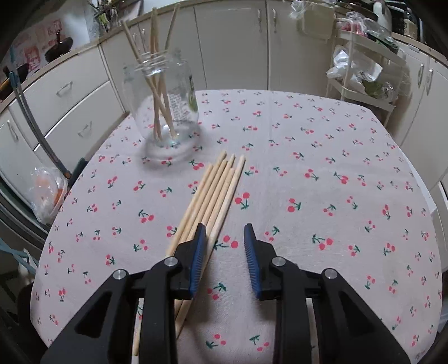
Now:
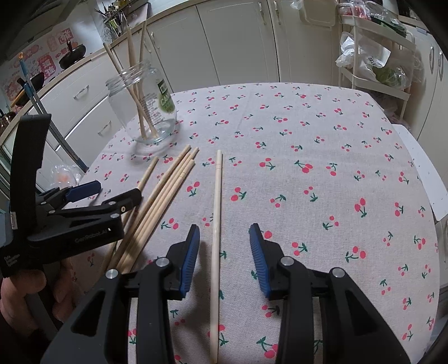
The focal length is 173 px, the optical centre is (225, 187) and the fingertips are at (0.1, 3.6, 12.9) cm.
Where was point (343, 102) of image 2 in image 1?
[353, 117]
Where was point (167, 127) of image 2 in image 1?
[185, 128]
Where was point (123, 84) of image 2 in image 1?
[141, 72]
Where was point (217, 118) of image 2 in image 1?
[242, 123]
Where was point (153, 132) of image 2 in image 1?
[172, 133]
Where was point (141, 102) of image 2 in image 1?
[161, 96]
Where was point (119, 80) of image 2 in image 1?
[137, 67]
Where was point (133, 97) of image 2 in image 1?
[152, 88]
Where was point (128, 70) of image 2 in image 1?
[150, 58]
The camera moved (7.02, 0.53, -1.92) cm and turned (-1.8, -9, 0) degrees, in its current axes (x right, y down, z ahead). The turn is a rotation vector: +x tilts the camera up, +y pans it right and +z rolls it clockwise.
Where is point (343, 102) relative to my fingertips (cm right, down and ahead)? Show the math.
Same point in image 1: (353, 117)
Lens distortion: too large to triangulate
Estimated depth ≈ 19.8 cm
Right of the camera ≈ 18.5 cm
Down from the camera ≈ -13.4 cm
From the fingertips = (right, down, depth) - fingertips = (18.5, -13.4, 19.8) - (0.1, 3.6, 12.9) = (18.4, -17.0, 6.9) cm
Is that point where the fingertips would close? no
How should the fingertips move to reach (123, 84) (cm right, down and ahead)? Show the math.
Same point in image 1: (141, 72)
Lens distortion: too large to triangulate
Estimated depth ≈ 15.6 cm
Right of the camera ≈ -12.6 cm
Down from the camera ≈ -12.7 cm
From the fingertips = (right, down, depth) - fingertips = (-12.6, -12.7, 15.6) - (0.1, 3.6, 12.9) = (-12.7, -16.3, 2.7) cm
Is that point where the fingertips would close? no
